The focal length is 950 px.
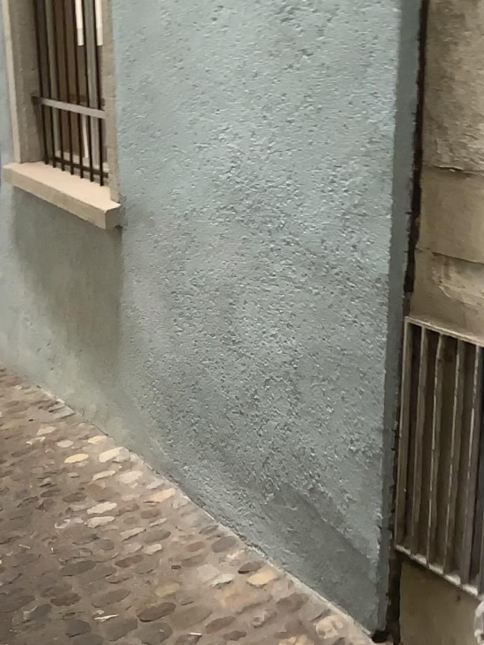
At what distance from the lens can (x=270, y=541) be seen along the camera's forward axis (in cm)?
303

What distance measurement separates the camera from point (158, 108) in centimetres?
325

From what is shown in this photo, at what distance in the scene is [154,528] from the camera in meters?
3.30

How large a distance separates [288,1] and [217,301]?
1.01m

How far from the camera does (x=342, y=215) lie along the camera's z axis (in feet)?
7.89

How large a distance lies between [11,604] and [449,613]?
1.29m

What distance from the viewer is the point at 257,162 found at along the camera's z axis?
2.73m

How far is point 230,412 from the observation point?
10.3 feet

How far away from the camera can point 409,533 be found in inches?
97.4

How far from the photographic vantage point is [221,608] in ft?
9.18

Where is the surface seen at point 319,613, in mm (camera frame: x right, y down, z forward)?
(216, 815, 2746)

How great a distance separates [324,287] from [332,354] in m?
0.18

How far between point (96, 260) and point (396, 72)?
2.16 metres

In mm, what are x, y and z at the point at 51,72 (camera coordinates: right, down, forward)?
(-873, -1147, 4267)

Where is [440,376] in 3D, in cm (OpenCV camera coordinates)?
(47, 13, 231)

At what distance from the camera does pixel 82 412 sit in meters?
4.36

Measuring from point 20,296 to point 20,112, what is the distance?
941 millimetres
